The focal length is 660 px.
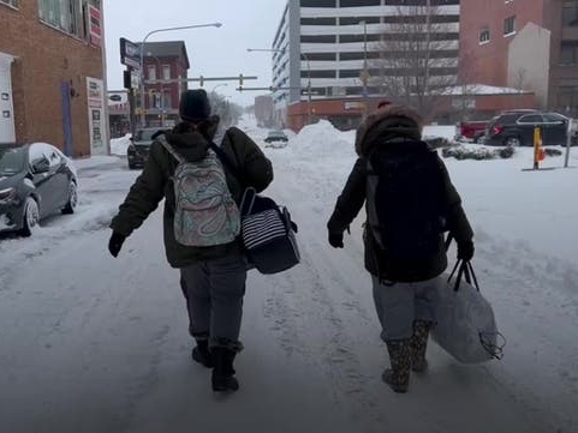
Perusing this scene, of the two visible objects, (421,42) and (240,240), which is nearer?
(240,240)

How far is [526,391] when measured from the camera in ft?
12.9

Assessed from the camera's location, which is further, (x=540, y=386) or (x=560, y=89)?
(x=560, y=89)

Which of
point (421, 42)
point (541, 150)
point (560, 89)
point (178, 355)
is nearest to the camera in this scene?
point (178, 355)

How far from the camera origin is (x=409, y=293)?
391 centimetres

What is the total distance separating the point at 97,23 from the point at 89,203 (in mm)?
22697

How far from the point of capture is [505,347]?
4.63 metres

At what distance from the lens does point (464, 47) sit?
73.2 meters

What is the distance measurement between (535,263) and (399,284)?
3.58 m

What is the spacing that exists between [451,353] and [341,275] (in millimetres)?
2689

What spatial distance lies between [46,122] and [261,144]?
26.7 meters

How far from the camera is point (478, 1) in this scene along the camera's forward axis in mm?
76123

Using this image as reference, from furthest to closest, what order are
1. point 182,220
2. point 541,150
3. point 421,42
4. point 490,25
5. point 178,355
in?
point 490,25
point 421,42
point 541,150
point 178,355
point 182,220

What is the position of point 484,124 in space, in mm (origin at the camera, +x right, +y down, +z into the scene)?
(9030, -4270, 30690)

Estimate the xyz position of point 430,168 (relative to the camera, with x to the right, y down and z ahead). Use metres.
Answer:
(0.80, -0.27, 3.74)

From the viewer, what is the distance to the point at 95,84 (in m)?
32.8

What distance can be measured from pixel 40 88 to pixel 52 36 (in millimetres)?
2578

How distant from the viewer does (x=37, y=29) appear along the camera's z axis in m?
24.3

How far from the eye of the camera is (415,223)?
3736 millimetres

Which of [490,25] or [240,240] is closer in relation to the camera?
[240,240]

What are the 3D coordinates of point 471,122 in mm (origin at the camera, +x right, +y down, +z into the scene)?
(8559, -4397, 31173)

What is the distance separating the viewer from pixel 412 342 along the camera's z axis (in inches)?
162

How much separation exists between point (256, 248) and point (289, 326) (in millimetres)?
1523
